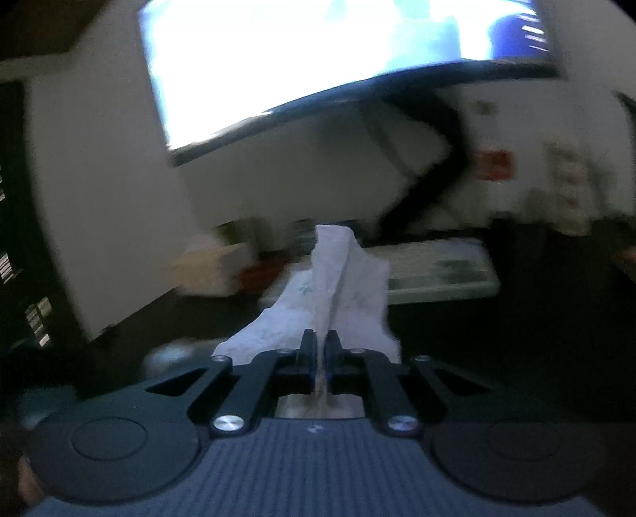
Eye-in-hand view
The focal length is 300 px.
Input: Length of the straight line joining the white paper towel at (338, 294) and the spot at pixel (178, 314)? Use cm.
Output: ~41.4 cm
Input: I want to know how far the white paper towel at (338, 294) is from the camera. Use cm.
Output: ~15.5 cm
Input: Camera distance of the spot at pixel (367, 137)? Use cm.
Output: ~56.3 cm
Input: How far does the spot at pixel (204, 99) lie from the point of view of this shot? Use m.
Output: ~0.378 m
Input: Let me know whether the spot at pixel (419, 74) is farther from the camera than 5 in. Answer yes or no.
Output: yes
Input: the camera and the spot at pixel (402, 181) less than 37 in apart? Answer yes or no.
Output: yes
